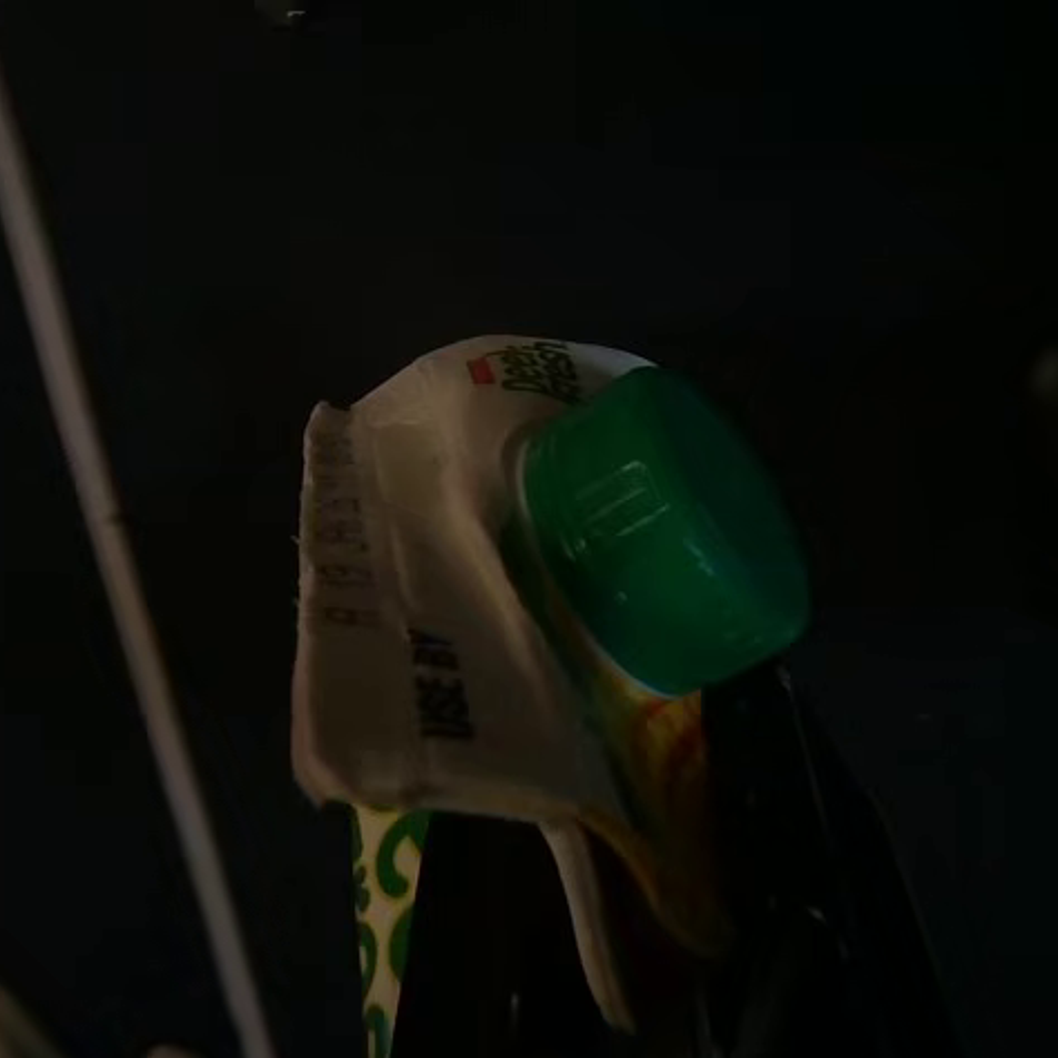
<question>The green cap: how wide in cm? Number only.</question>
<answer>1.9</answer>
<question>Let me know the depth of the green cap. I need it in cm. Number only.</question>
<answer>6.6</answer>
